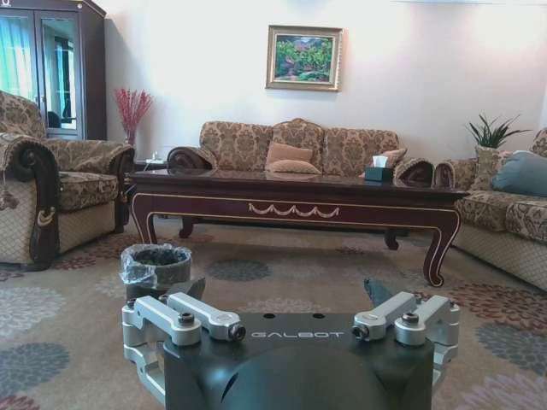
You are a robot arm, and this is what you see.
Q: which one closer to camera, point [506, 264] or point [503, 390]?
A: point [503, 390]
Q: How far is point [503, 390] to point [506, 264]?
A: ~120 cm
Q: How far does point [172, 219] sit from point [69, 86]?
A: ~189 cm
Q: So is point [150, 34] further from the camera than 800 cm, would you say?
A: no
Q: Tell me how far into the scene point [142, 395] sits, measured from the camera.
A: ~87 cm
